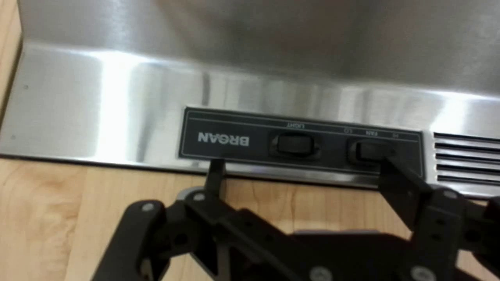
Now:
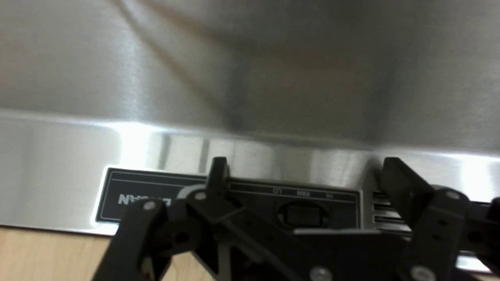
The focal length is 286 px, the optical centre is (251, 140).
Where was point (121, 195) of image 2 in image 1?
[200, 133]
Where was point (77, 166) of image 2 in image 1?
[152, 105]
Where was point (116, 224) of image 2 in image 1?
[198, 160]
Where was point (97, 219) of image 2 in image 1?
[179, 156]
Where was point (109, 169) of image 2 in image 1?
[186, 108]
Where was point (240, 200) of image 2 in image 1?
[314, 139]
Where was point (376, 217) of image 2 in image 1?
[437, 154]
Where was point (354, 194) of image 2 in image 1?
[417, 134]
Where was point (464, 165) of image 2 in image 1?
out of view
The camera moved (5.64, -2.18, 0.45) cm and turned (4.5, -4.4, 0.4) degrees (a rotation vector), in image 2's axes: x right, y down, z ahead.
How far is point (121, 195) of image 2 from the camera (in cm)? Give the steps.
In image 1: (200, 133)
Lens distortion: small
Corrected for the turn = (200, 133) rotated by (-4.5, 4.4, -0.4) degrees = (222, 156)
Disparity in x = 222 − 121 = 101 px
Pixels from centre = 222 − 251 = -29 px
Depth = (focal length × move right − pixels from centre × move ahead) / disparity = (286 × 5.64 − (-29) × 0.45) / 101 = (1613.04 − (-13.05)) / 101 = 1626.09 / 101 = 16.1 cm
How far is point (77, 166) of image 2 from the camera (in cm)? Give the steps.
In image 1: (152, 105)
Lens distortion: small
Corrected for the turn = (152, 105) rotated by (-4.5, 4.4, -0.4) degrees = (176, 129)
Disparity in x = 176 − 77 = 99 px
Pixels from centre = 176 − 251 = -75 px
Depth = (focal length × move right − pixels from centre × move ahead) / disparity = (286 × 5.64 − (-75) × 0.45) / 99 = (1613.04 − (-33.75)) / 99 = 1646.79 / 99 = 16.6 cm
